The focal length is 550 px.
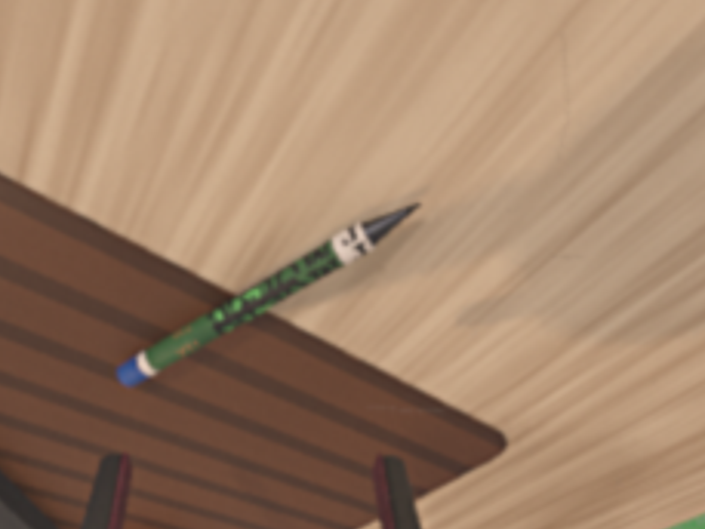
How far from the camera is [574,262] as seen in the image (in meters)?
0.155

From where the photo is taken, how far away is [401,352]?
0.168 meters

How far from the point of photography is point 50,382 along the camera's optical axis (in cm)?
15.4

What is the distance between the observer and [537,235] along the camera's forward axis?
5.79 inches

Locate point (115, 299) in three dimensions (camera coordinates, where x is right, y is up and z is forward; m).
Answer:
(-0.063, -0.010, 0.138)

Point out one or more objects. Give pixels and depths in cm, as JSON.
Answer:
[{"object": "pen", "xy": [263, 293], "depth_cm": 13.6}]

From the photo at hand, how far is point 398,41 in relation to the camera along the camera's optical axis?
4.49 inches

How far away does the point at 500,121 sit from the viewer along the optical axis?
0.418ft

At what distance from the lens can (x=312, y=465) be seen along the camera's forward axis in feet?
0.658

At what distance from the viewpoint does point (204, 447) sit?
0.606 ft
